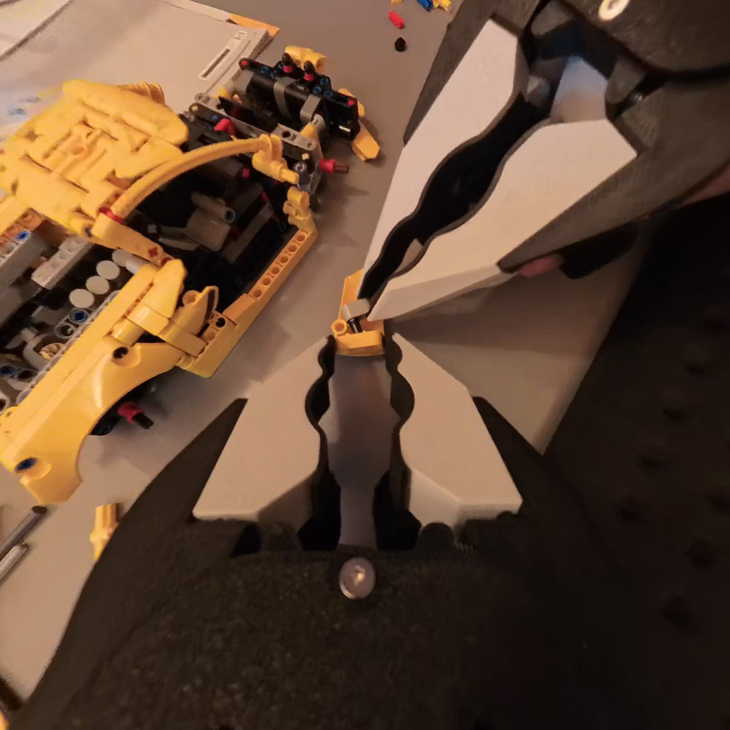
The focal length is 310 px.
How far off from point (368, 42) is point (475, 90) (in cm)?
19.3

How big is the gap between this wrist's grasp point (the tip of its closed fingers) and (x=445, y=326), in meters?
0.04

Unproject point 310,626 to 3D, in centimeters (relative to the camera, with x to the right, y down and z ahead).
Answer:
(-0.8, 3.8, 4.4)

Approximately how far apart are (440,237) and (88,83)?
6.36 inches

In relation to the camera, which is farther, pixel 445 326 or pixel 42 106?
pixel 42 106

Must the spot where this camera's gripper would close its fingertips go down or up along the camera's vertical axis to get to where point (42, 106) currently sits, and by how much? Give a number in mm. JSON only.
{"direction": "up", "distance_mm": 172}

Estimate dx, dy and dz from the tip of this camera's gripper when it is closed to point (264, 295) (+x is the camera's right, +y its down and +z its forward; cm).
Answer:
(-5.3, -2.3, 1.0)

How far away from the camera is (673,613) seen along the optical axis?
0.331ft

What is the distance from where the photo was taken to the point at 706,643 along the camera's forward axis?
0.321ft

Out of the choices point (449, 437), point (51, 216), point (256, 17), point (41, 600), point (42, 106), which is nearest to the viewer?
point (449, 437)

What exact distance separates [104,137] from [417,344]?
0.506 ft

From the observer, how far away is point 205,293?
0.418ft

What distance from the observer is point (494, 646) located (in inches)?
1.68

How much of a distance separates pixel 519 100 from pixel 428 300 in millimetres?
66

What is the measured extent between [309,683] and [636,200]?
4.68 inches

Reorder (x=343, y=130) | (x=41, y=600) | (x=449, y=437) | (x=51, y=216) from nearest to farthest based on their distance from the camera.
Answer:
(x=449, y=437) < (x=51, y=216) < (x=41, y=600) < (x=343, y=130)

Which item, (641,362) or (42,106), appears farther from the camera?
(42,106)

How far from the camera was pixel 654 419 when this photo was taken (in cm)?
11.9

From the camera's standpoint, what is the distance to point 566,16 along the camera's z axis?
3.24 inches

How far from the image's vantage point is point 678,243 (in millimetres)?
146

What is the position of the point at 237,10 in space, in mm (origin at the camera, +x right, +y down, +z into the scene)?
(-103, -285, 246)

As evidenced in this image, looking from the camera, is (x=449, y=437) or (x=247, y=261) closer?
(x=449, y=437)

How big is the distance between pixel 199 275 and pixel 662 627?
0.23 metres

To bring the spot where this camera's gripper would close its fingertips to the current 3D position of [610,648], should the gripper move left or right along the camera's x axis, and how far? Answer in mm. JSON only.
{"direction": "right", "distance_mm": 36}

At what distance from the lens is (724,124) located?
0.07 m

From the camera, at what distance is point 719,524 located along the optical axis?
10.7cm

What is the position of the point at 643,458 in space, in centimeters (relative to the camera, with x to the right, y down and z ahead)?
(10.5, 3.5, 11.6)
